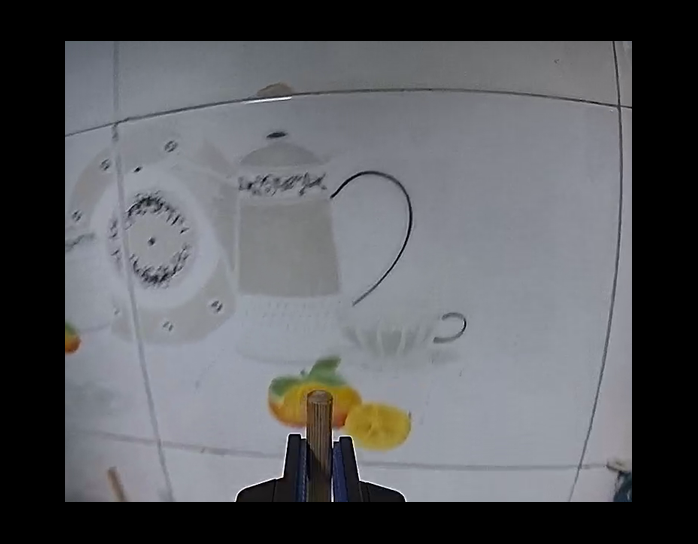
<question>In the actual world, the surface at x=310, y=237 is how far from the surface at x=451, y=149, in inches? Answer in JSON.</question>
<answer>{"result_in": 3.9}</answer>
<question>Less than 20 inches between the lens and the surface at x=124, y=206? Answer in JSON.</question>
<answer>{"result": true}</answer>
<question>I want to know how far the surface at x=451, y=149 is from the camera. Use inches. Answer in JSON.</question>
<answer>{"result_in": 10.3}</answer>
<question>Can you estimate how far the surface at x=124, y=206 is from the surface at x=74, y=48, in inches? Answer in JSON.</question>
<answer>{"result_in": 5.3}</answer>
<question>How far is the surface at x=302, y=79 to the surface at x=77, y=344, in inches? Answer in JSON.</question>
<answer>{"result_in": 10.3}</answer>
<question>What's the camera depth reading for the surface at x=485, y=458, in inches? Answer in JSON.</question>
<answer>{"result_in": 11.7}</answer>
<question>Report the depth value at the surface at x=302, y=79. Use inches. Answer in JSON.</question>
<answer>{"result_in": 10.4}</answer>
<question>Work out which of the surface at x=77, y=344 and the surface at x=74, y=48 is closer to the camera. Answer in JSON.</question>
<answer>{"result": "surface at x=74, y=48"}</answer>
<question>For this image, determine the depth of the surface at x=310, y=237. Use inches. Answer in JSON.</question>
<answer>{"result_in": 11.1}</answer>
